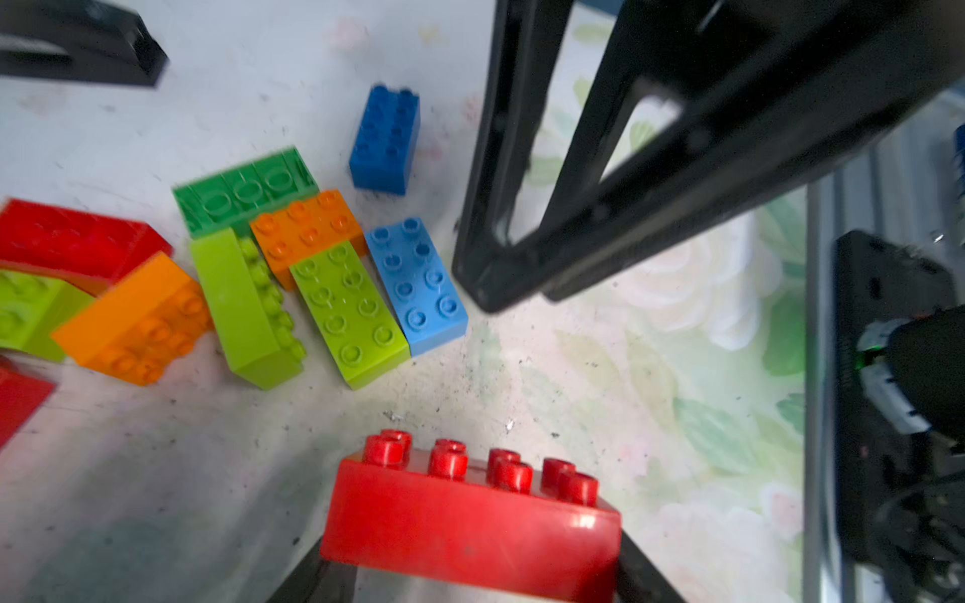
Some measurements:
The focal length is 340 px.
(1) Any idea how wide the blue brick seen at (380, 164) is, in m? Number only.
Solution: 0.034
